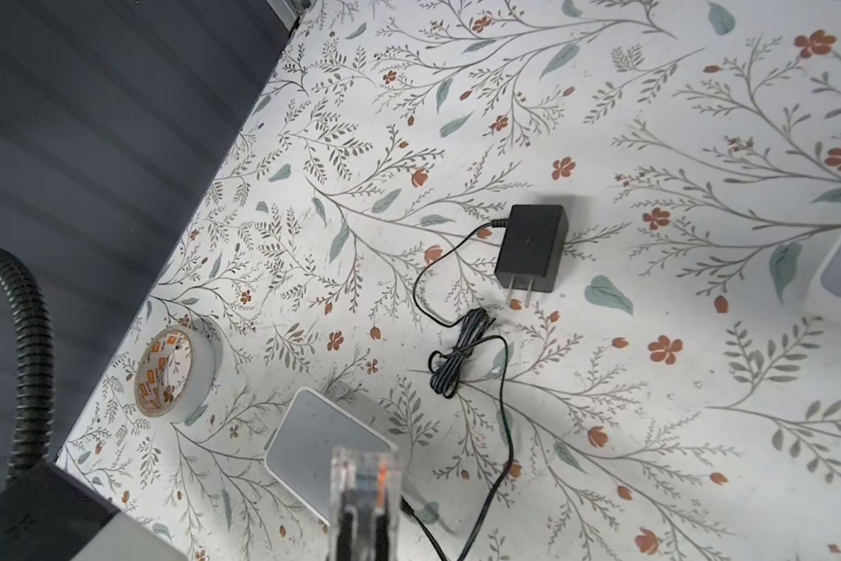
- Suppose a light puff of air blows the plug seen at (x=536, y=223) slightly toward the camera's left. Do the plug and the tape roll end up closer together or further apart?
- Closer together.
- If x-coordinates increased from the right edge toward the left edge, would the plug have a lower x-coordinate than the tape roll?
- Yes.
